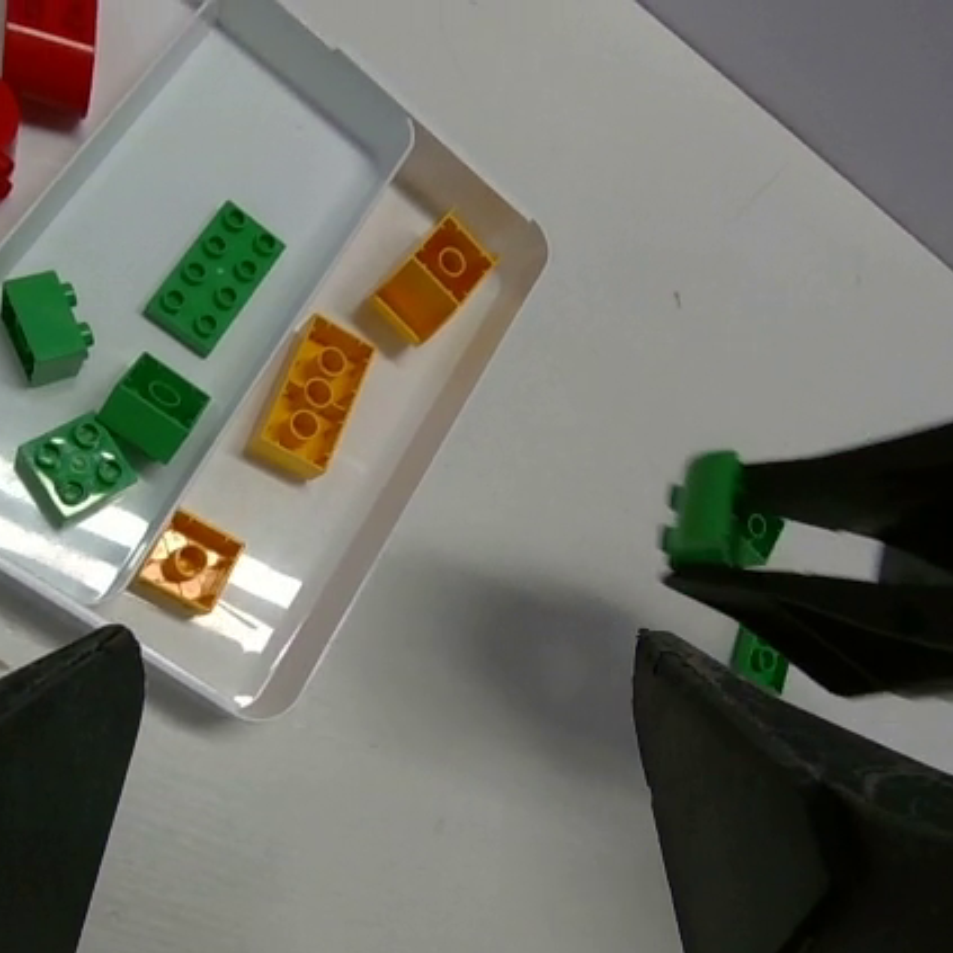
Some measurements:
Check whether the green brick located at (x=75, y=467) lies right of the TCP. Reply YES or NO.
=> NO.
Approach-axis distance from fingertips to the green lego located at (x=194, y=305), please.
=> About 23.0 centimeters.
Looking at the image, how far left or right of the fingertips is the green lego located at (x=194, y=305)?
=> Left by 8.9 centimeters.
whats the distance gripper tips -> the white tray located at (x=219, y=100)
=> About 34.0 centimeters.
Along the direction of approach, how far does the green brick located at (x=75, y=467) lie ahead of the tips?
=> About 14.9 centimeters.
